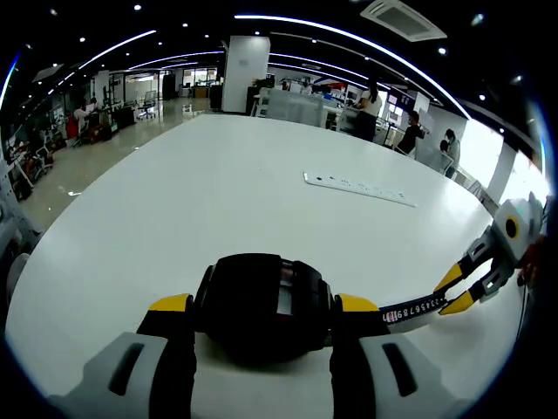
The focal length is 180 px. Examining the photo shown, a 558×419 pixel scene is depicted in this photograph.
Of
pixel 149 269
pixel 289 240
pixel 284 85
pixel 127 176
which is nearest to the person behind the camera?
pixel 149 269

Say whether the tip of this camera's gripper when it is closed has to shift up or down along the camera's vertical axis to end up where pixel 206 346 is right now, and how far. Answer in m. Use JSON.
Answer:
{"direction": "down", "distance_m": 0.048}

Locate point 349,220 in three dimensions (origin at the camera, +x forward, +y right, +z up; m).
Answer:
(0.270, 0.123, -0.010)

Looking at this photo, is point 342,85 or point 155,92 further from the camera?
point 342,85

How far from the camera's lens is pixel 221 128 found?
0.579 m

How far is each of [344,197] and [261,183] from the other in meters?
0.156

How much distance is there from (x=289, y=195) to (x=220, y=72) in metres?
6.212

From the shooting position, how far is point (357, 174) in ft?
1.399

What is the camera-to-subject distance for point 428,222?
315 mm

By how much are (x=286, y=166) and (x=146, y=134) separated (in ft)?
11.882

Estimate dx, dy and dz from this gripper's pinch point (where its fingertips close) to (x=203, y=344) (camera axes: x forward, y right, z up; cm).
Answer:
(-0.1, -5.8, -4.7)

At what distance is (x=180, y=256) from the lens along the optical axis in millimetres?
179

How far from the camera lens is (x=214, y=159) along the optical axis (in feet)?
1.210

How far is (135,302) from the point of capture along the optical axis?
125mm

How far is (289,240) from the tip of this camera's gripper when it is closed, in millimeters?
111

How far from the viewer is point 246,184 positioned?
1.004ft

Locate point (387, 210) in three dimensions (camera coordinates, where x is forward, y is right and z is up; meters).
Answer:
(0.316, 0.234, 0.007)

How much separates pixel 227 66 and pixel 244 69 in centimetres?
50.2

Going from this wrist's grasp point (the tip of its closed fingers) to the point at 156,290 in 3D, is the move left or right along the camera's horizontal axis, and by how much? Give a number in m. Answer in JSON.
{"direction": "left", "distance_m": 0.114}

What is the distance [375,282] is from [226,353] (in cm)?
17.8

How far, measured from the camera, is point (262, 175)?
337 millimetres

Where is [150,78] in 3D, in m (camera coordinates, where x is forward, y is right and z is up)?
(3.568, -3.713, 4.170)

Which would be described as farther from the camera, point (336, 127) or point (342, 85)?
point (342, 85)

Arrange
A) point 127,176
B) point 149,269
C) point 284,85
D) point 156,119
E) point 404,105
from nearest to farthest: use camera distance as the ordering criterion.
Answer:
point 149,269 < point 127,176 < point 404,105 < point 156,119 < point 284,85

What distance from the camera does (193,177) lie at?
303 millimetres

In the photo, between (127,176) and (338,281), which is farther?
(127,176)

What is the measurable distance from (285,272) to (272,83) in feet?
11.960
